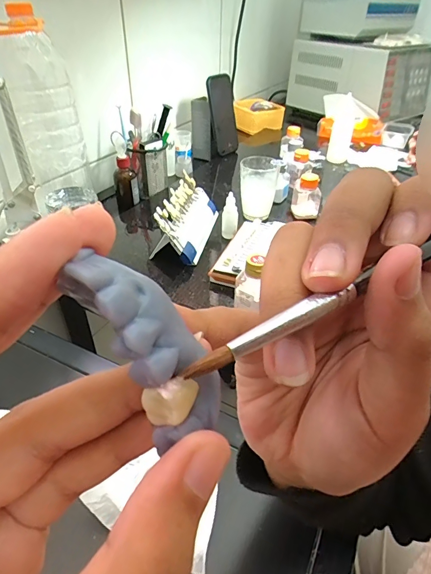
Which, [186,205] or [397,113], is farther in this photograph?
[397,113]

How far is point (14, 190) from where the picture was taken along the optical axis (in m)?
0.506

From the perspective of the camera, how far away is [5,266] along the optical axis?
6.2 cm

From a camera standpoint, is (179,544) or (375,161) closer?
(179,544)

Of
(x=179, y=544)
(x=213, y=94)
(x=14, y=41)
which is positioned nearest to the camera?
(x=179, y=544)

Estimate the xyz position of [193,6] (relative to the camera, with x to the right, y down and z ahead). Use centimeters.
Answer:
(-5.4, -69.3, 91.2)

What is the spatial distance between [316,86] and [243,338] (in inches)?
50.42

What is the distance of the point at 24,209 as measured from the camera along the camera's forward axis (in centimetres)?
51.8

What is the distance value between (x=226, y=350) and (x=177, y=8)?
110.2 cm

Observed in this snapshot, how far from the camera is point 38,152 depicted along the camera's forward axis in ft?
1.788

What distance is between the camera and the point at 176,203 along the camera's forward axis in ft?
1.780

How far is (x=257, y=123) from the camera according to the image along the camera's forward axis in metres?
1.106

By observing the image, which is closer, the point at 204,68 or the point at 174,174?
the point at 174,174

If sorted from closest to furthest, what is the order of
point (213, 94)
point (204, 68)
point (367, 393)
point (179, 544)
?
1. point (179, 544)
2. point (367, 393)
3. point (213, 94)
4. point (204, 68)

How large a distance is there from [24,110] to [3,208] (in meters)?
0.140

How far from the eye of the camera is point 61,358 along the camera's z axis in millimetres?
484

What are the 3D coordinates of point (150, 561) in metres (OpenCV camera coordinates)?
(-0.011, 0.047, 0.063)

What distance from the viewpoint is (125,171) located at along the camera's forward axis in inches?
26.53

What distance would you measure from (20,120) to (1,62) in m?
0.072

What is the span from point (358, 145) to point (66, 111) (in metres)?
0.762

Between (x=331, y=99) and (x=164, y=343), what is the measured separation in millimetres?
1066

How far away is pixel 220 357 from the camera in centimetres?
7.9

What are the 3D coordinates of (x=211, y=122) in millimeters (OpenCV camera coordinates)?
(-9, -386, 866)
